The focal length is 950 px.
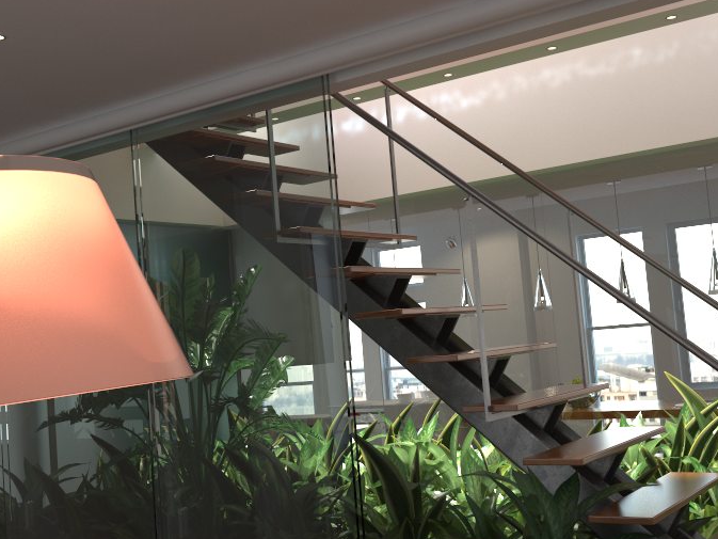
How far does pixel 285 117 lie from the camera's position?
3.16 metres

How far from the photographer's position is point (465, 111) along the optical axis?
5.41 m

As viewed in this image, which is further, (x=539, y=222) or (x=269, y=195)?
(x=539, y=222)

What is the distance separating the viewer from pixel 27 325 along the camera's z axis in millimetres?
869

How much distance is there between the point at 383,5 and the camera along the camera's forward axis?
2.64 metres

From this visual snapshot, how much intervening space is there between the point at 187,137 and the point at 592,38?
1986mm

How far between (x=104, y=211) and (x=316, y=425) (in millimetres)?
2136

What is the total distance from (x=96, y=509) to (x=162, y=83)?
5.42 ft

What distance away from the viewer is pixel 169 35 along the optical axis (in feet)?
9.07

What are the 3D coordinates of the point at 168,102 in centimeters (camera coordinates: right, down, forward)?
(-67, -58, 334)

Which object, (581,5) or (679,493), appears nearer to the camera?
(581,5)

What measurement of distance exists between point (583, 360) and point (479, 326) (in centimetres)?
81

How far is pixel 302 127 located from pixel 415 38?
544 millimetres

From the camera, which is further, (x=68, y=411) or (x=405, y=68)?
(x=68, y=411)

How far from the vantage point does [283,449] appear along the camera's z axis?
3143 millimetres

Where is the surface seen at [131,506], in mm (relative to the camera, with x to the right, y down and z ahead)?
(-845, 882, 3574)

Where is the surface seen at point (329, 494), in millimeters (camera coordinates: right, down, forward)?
(-94, 717, 3030)

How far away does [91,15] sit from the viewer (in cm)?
256

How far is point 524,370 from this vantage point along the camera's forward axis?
5.34m

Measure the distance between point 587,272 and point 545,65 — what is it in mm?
2639

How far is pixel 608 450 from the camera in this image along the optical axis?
2.96 m

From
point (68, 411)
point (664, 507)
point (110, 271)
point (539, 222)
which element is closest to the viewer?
point (110, 271)

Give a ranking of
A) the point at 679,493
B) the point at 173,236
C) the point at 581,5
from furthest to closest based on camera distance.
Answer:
the point at 173,236, the point at 679,493, the point at 581,5
